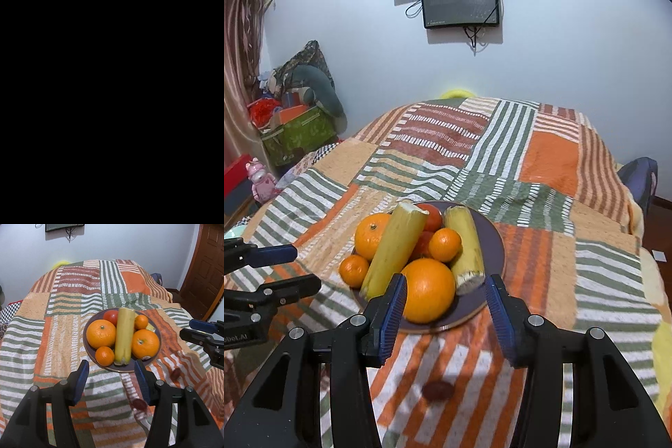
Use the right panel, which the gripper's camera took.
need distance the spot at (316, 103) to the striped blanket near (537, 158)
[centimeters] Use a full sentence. A string stretched from the spot at (316, 103) to the striped blanket near (537, 158) would measure 152.9 centimeters.
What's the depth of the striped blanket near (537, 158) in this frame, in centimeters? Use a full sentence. Along the camera's viewing axis, the striped blanket near (537, 158) is 37.8 centimeters out.
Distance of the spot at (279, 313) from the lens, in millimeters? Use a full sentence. From the viewpoint of this photo, the spot at (279, 313) is 192 millimeters away.
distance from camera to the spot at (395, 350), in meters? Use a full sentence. From the viewpoint of this photo, the spot at (395, 350) is 0.174 meters away.
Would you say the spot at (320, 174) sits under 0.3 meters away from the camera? No
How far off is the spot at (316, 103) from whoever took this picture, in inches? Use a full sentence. The spot at (316, 103) appears at a camera distance of 44.4 inches.
